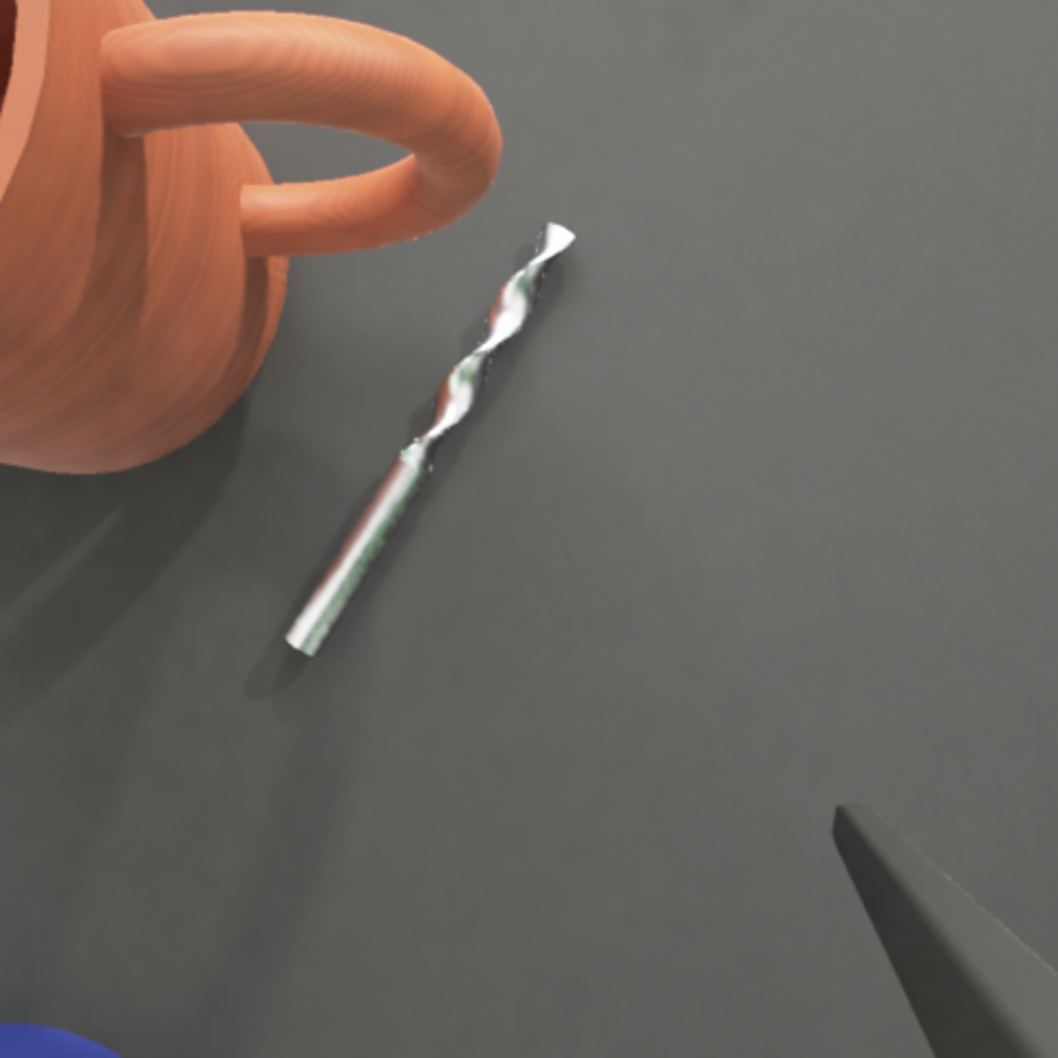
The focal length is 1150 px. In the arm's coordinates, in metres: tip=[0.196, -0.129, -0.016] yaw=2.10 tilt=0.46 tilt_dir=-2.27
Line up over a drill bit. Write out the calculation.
Drill bit: pixel (419, 455)
Going straight down, the gripper lands at: (482, 711)
Error right in the picture ≈ -0.009 m
Error up in the picture ≈ 0.039 m
Picture right, in the arm's axes = (cos(yaw), sin(yaw)) = (cos(2.10), sin(2.10)) = (-0.505, 0.863)
Picture up, in the arm's axes = (-sin(yaw), cos(yaw)) = (-0.863, -0.505)
Move = error right × picture right + error up × picture up = -0.009 × (-0.505, 0.863) + 0.039 × (-0.863, -0.505) = (-0.029, -0.027) m
Target = tip + move = (0.196, -0.129) + (-0.029, -0.027) = (0.167, -0.156) m
Length of the move = √((-0.029)² + (-0.027)²) = 0.040 m
Lined up to begin with (within 0.02 m)? 0.040 ≥ 0.02, so no
